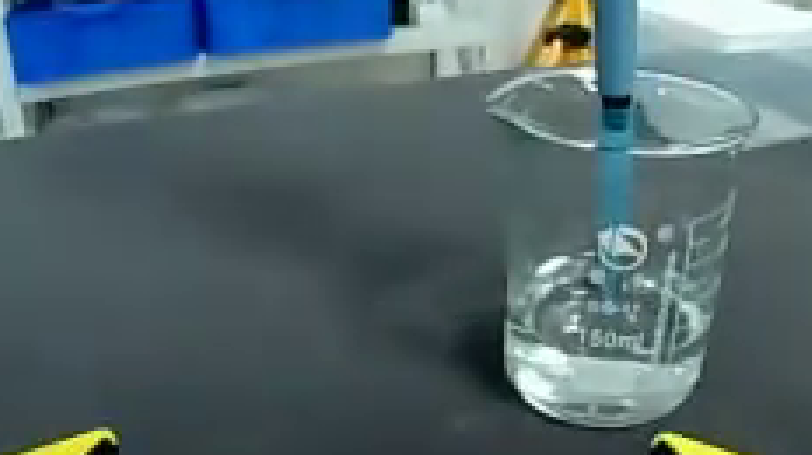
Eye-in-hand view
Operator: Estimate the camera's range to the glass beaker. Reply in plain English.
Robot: The distance between the lens and the glass beaker is 16.1cm.
